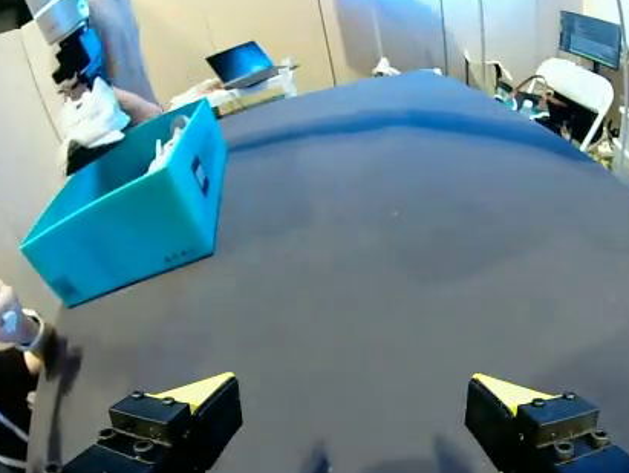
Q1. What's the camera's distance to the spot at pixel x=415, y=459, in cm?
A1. The z-distance from the camera to the spot at pixel x=415, y=459 is 18.6 cm.

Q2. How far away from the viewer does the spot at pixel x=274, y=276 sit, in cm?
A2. From the lens, the spot at pixel x=274, y=276 is about 36.7 cm away.

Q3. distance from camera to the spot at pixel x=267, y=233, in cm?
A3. Measured from the camera, the spot at pixel x=267, y=233 is 43.2 cm away.

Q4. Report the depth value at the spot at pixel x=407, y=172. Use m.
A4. The spot at pixel x=407, y=172 has a depth from the camera of 0.470 m.

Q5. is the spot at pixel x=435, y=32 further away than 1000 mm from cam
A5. Yep

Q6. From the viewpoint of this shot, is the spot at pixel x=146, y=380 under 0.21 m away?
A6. Nope

